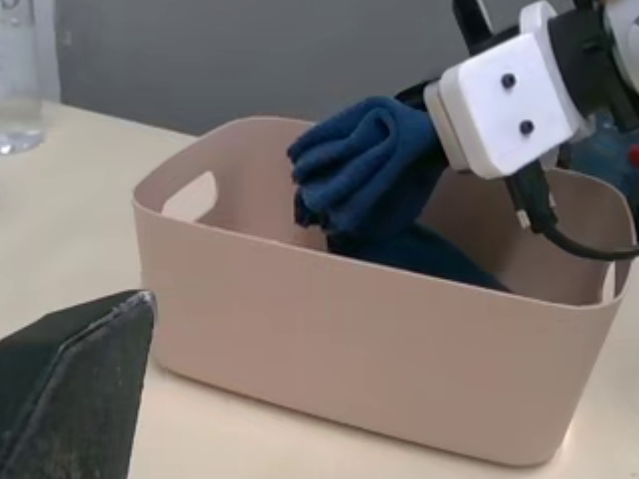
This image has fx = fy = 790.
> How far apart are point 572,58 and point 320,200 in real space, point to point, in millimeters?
Best guess: 134 millimeters.
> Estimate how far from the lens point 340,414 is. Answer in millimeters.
370 millimeters or so.
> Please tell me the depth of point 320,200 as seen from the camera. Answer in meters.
Approximately 0.384 meters.
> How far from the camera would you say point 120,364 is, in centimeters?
8.6 centimeters, roughly.
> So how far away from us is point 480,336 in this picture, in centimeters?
It's 32.3 centimeters away.
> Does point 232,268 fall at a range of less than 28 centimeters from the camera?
No.
